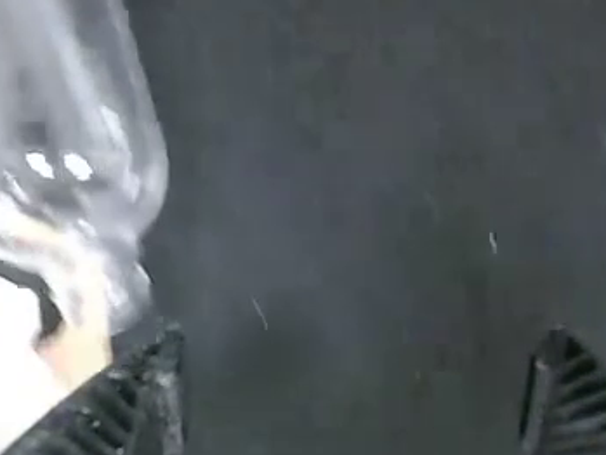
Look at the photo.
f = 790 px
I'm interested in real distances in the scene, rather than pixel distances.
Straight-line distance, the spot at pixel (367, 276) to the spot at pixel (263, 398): 4 centimeters.
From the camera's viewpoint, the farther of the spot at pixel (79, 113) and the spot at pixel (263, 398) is the spot at pixel (263, 398).
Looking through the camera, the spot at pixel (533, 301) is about 19 centimeters away.
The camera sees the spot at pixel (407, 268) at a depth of 19 centimeters.
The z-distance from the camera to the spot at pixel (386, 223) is 18 centimeters.
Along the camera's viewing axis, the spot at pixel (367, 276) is 19 centimeters out.
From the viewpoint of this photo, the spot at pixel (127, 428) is 11 centimeters away.
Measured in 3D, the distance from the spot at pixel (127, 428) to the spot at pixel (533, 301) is 12 centimeters.
